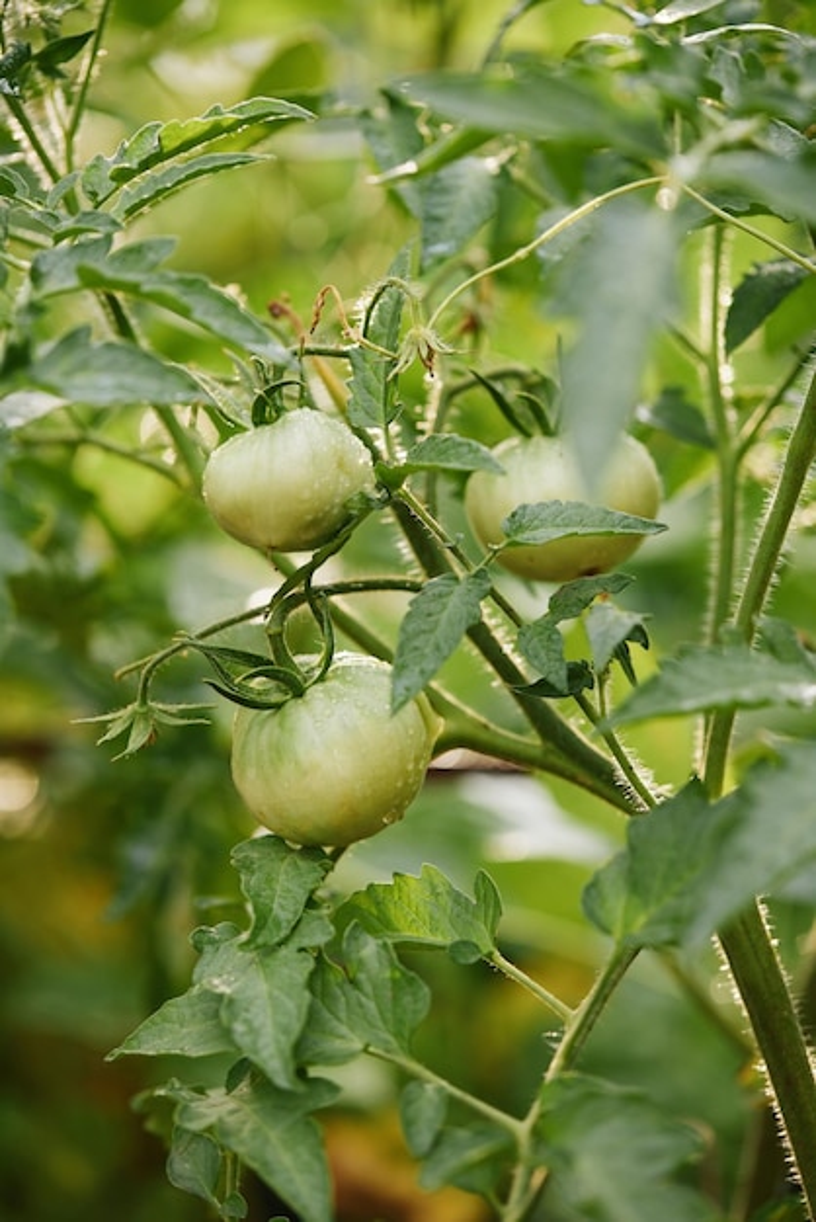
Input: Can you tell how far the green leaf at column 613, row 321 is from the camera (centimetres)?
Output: About 52.1 centimetres
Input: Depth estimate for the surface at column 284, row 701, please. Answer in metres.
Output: About 0.714 metres
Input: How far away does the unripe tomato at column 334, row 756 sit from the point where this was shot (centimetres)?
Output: About 70.0 centimetres
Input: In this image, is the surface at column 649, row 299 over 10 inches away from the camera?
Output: Yes
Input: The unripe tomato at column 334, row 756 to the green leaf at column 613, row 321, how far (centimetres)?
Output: About 22.4 centimetres
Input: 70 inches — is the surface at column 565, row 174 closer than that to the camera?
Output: Yes
